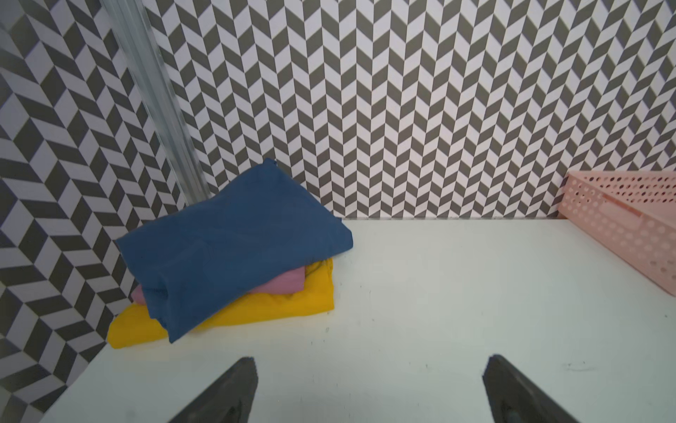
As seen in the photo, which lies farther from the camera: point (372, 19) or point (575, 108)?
I think point (575, 108).
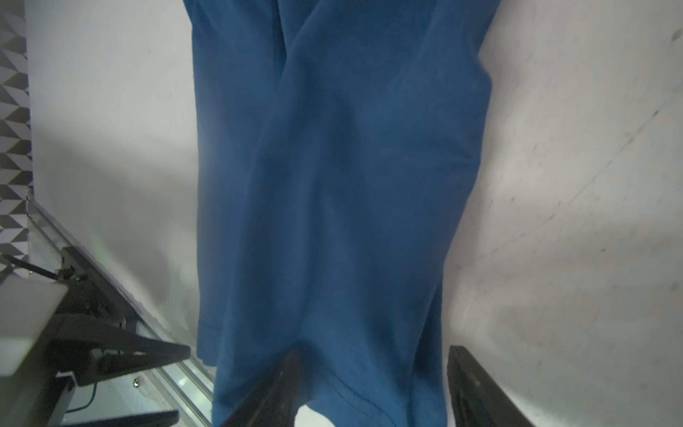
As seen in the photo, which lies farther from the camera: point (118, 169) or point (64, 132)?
I think point (64, 132).
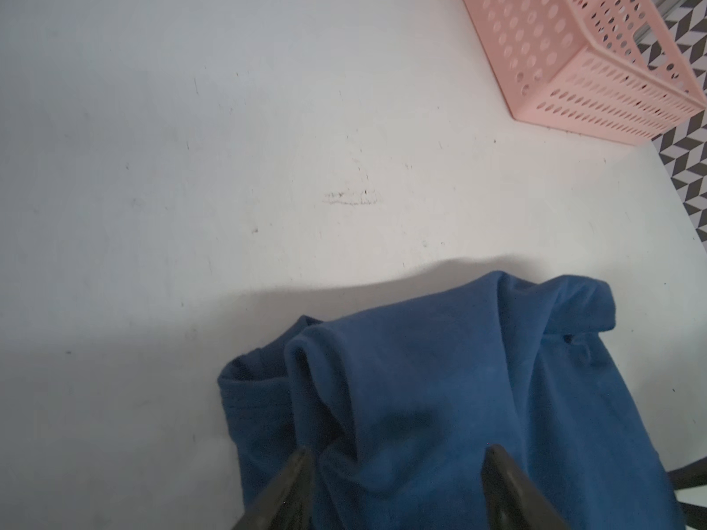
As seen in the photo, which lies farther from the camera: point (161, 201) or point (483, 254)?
I think point (483, 254).
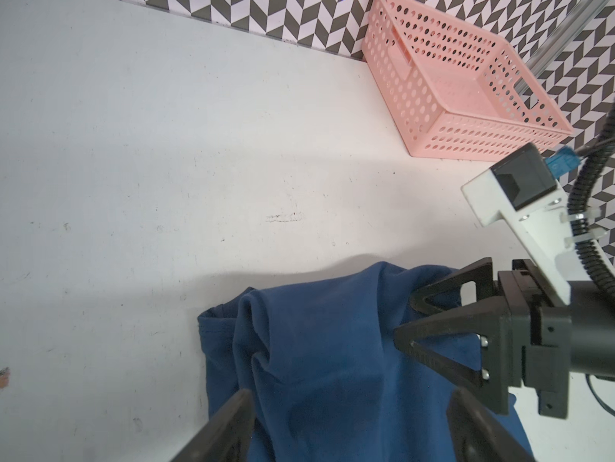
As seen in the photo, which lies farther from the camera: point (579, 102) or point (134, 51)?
I think point (579, 102).
